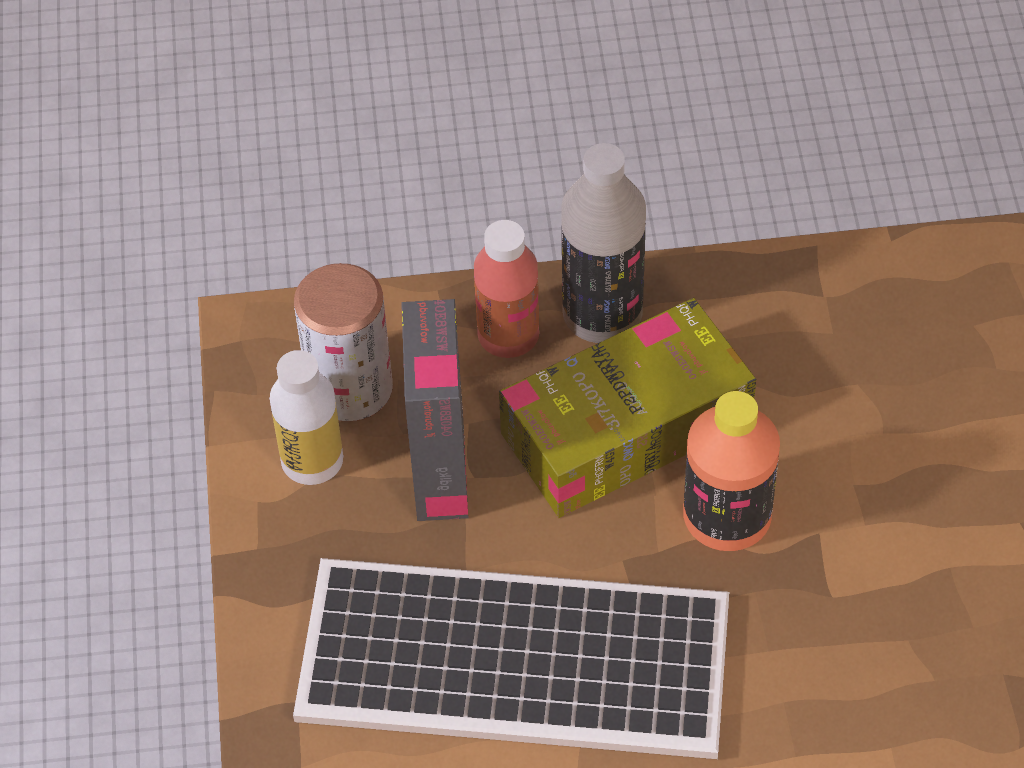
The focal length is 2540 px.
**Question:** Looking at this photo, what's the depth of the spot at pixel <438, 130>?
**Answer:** 3.36m

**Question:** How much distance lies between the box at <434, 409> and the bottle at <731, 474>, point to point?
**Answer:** 0.22m

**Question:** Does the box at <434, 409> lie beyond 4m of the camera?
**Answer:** Nope

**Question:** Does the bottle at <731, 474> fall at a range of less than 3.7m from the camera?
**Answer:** Yep

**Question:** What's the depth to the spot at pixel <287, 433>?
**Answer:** 1.87m

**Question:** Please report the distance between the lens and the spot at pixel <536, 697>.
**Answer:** 1.80m

